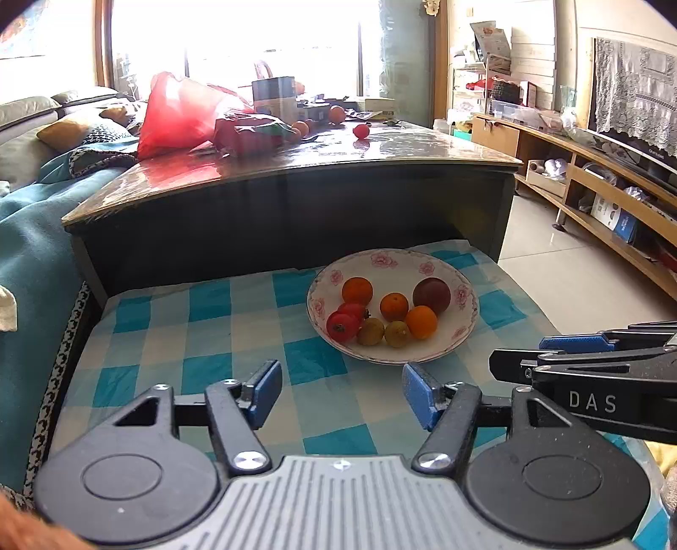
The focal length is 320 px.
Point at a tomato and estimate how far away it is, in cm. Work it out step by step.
Location: (342, 325)
Endpoints: (327, 322), (356, 332)
Span in the image = sqrt((356 - 327)**2 + (332 - 322)**2) = 31 px
Real span ~ 2.9 cm
Depth = focal length * real span / span in the image = 320 * 2.9 / 31 = 29.9 cm
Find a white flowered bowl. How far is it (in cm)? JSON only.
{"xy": [393, 270], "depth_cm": 38.9}
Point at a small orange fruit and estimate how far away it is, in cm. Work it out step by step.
Location: (358, 291)
Endpoints: (342, 287), (373, 293)
Span in the image = sqrt((373 - 342)**2 + (293 - 287)**2) = 32 px
Real span ~ 3.4 cm
Depth = focal length * real span / span in the image = 320 * 3.4 / 32 = 34.0 cm
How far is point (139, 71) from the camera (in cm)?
174.5
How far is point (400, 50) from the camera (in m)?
2.127
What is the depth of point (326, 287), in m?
0.358
